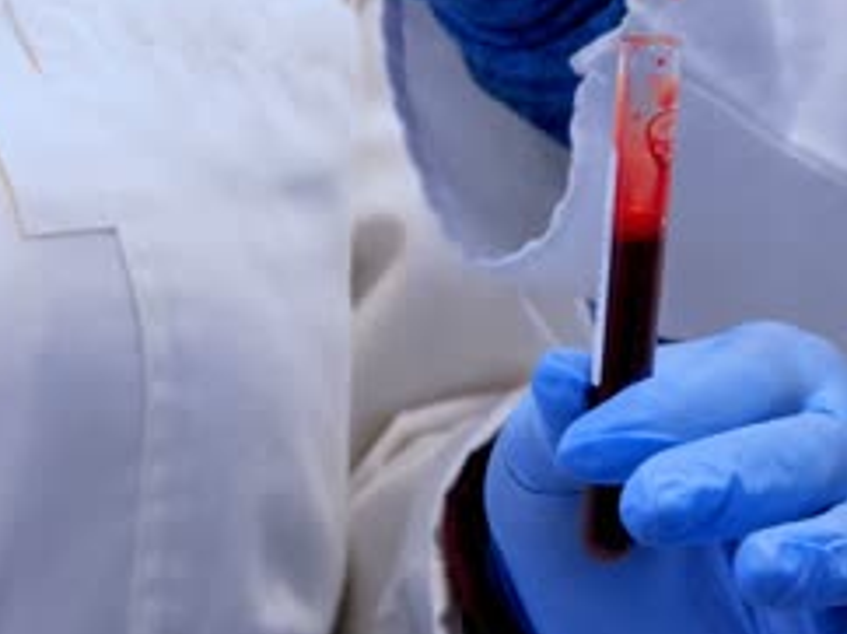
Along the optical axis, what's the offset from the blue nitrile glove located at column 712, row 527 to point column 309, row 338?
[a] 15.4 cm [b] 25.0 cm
a
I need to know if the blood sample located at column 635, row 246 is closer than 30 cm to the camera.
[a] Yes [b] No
b
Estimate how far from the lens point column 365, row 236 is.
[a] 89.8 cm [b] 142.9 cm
a
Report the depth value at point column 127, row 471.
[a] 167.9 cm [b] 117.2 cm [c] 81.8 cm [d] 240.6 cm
c
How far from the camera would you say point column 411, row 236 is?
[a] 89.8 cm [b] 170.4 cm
a
